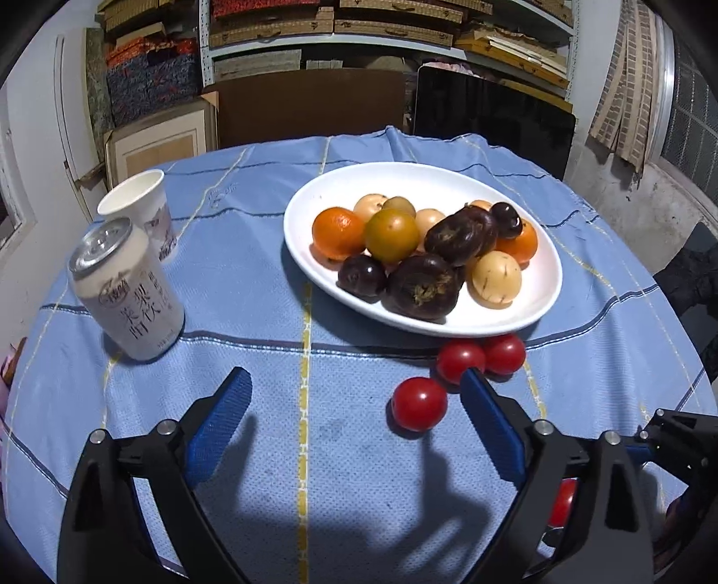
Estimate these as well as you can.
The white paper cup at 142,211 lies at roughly 17.1 cm from the camera.
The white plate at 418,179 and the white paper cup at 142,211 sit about 30.0 cm from each other.
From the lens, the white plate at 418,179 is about 31.2 cm away.
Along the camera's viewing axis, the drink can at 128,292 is 12.0 cm out.
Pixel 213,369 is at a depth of 16.0 cm.
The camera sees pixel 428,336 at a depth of 18.5 cm.
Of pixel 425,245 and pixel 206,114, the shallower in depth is pixel 425,245.
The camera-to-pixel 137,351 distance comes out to 14.6 cm.
